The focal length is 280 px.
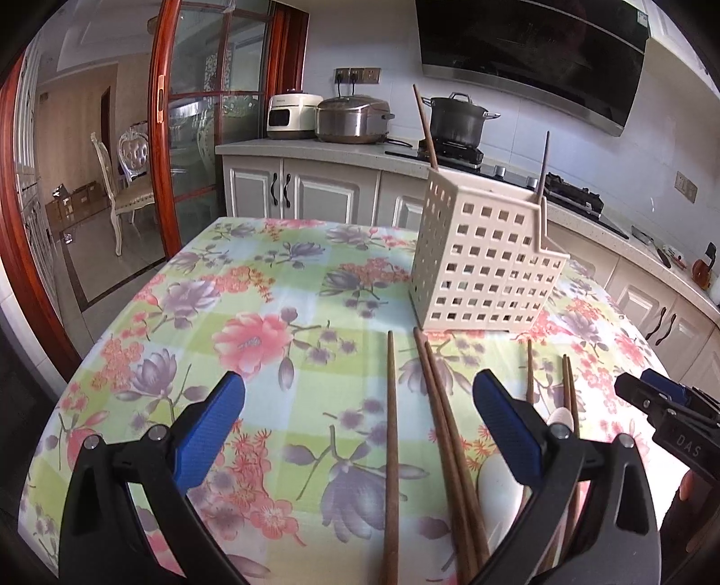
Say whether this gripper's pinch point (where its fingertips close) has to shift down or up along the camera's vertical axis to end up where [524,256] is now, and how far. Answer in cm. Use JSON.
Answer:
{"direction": "up", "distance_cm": 7.1}

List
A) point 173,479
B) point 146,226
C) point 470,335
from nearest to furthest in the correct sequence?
point 173,479, point 470,335, point 146,226

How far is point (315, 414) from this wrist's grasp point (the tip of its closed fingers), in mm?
86

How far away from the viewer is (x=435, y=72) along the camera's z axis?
86.8 cm

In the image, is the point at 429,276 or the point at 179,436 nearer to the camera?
the point at 179,436

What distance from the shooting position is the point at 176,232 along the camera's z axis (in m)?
1.083

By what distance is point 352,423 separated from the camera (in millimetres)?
189

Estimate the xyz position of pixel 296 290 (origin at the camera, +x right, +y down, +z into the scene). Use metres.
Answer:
(-0.071, -0.006, 0.314)

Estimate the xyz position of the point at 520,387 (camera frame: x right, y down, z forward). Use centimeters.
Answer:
(15.4, 8.7, 22.2)

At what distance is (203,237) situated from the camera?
412mm

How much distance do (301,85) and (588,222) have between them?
1.558m

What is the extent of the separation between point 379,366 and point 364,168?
0.695 metres

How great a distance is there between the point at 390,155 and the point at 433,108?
28.1 centimetres

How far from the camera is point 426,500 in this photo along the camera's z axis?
14.1cm

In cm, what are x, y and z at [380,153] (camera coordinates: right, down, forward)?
(6.6, -44.0, 77.4)

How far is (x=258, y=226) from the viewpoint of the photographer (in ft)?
1.505

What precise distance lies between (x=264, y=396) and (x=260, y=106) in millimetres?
1651

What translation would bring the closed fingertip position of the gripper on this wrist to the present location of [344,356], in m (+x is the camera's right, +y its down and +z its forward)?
(-0.012, 0.018, 0.111)

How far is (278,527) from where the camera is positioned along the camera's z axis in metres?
0.119

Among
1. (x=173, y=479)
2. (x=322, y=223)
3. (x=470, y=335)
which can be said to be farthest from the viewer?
(x=322, y=223)

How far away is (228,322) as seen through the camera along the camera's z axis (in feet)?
0.849

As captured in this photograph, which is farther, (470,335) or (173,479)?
(470,335)

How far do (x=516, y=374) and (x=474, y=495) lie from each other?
13.6 centimetres

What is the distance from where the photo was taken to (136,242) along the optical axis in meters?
1.941

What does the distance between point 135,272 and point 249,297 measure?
78.82 inches

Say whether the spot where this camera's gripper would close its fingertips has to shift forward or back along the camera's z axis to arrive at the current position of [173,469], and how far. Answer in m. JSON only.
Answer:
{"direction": "back", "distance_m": 0.077}
